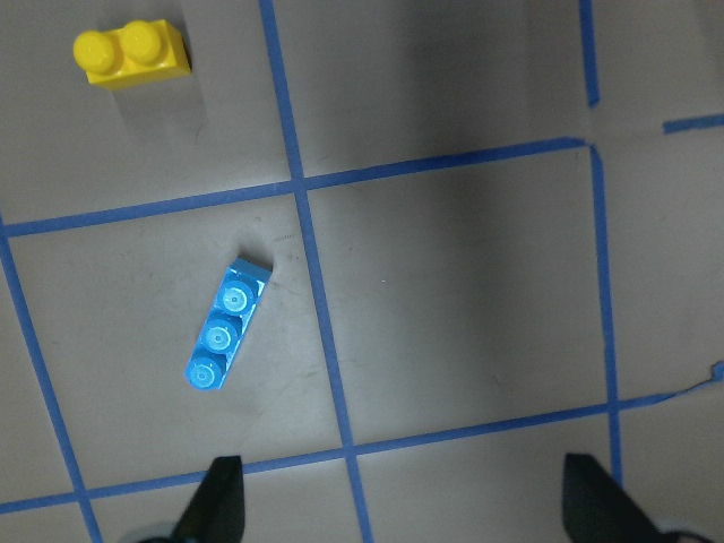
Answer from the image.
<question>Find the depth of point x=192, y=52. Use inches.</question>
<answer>Point x=192, y=52 sits about 15.1 in away.</answer>
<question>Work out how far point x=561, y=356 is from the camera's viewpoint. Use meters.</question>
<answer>0.455 m or so.</answer>
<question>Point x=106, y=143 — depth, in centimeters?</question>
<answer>It's roughly 39.3 cm from the lens.</answer>
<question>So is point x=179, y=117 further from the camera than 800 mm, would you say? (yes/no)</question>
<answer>no</answer>
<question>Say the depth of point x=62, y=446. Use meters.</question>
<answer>The depth is 0.445 m.</answer>
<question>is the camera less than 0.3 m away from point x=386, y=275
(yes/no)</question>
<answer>no</answer>
